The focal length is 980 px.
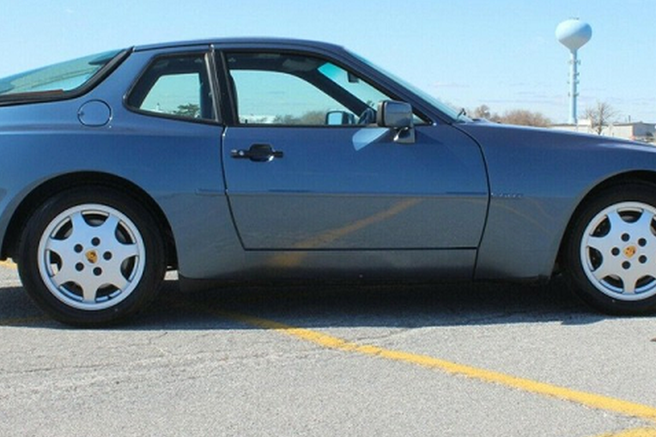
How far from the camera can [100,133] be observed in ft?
16.1

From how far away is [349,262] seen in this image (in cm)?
499

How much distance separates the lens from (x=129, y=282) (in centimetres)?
491

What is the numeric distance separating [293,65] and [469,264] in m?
1.39

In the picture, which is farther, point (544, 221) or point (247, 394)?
point (544, 221)

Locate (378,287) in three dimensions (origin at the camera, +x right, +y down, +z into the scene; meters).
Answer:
(0.31, 0.43, 6.14)

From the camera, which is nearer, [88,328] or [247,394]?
[247,394]

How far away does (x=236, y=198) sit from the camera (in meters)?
4.89

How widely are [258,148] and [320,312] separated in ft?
3.26

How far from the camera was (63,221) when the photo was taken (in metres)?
4.88

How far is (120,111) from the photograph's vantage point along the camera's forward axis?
4.97 meters

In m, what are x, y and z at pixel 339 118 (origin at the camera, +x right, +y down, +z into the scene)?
(0.06, -0.52, 5.10)

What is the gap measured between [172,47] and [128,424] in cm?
238

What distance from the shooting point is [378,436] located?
128 inches

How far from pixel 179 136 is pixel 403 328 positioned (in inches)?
58.3

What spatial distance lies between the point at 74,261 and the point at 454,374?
201 centimetres

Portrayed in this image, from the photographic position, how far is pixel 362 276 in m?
5.03

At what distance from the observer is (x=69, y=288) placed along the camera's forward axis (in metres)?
4.91

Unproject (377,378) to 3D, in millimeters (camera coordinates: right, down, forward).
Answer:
(198, 640, 3970)

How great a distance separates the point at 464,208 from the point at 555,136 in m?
0.67
